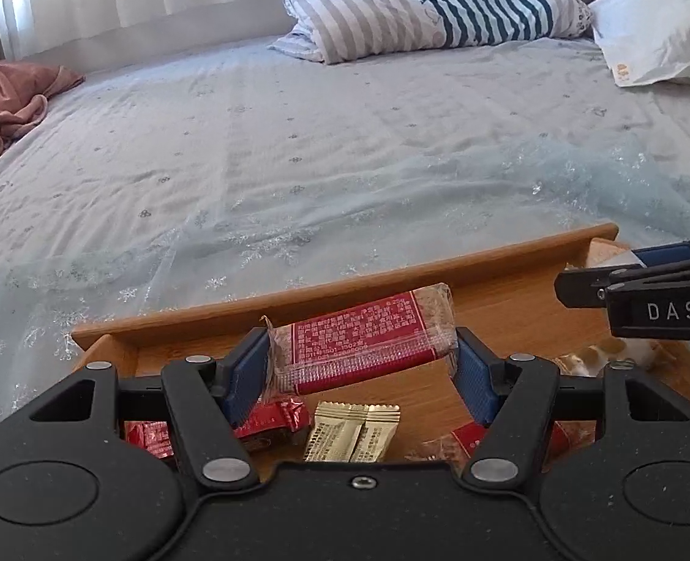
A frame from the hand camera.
Query: Order point (372,203) and point (593,322) by distance to the camera: which is closest? Reply in plain English.
Result: Point (593,322) is nearer.
Query: Say the depth of point (95,199). Reply in plain English.
Result: Maybe 45.5cm.
Query: Would you say point (401,401) is behind point (281,333), depth-wise, from the camera's view?
Result: yes
Query: Q: distance between point (95,199) and point (368,114)? Reply in plain English.
Result: Around 37.6cm.
Query: Which sits further from the lens, point (368,114) or point (528,440)? Reply in plain English.
Result: Looks like point (368,114).
